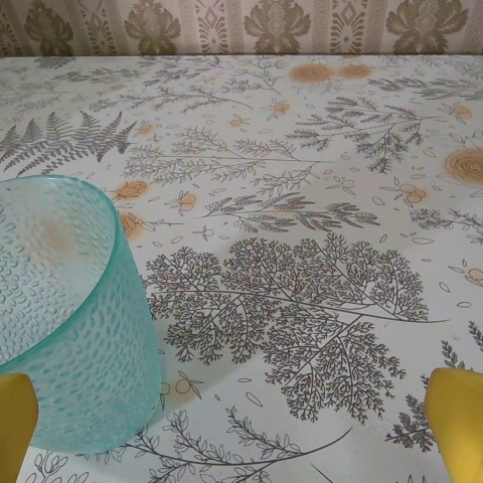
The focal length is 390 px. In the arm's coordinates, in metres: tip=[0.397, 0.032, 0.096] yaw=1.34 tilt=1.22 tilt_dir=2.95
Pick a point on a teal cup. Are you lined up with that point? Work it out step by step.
Teal cup: at (23, 313)
Where the gripper would land if lowered straight down: (254, 481)
Error right in the image ≈ -0.091 m
Error up in the image ≈ 0.055 m
Image right, in the arm's axes = (cos(yaw), sin(yaw)) = (cos(1.34), sin(1.34)) = (0.229, 0.973)
Image up, in the arm's axes = (-sin(yaw), cos(yaw)) = (-0.973, 0.229)
Move = error right · image right + error up · image up = -0.091 · (0.229, 0.973) + 0.055 · (-0.973, 0.229) = (-0.074, -0.076) m
Goal = tip + move = (0.397, 0.032) + (-0.074, -0.076) = (0.323, -0.044) m
Length of the move = √((-0.074)² + (-0.076)²) = 0.106 m
Lined up (within 0.02 m)? 0.106 ≥ 0.02, so no
